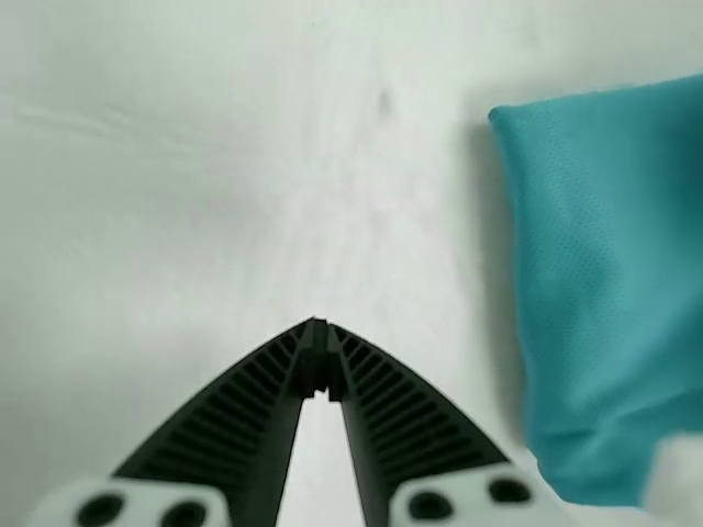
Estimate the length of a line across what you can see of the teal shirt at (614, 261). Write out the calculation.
Physical size ≈ 14.6 cm
Edges: (595, 94), (642, 498)
Size in the image = √((642 − 595)² + (498 − 94)²) = 407 px
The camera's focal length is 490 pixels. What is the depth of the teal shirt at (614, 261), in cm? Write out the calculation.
Depth = focal length × physical size ÷ size in the image = 490 × 14.6 ÷ 407 = 17.6 cm
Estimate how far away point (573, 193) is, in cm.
17.0
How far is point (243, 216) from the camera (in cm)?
18.1
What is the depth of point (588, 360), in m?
0.171
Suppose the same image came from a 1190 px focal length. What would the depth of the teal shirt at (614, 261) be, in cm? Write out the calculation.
Depth = focal length × physical size ÷ size in the image = 1190 × 14.6 ÷ 407 = 42.7 cm
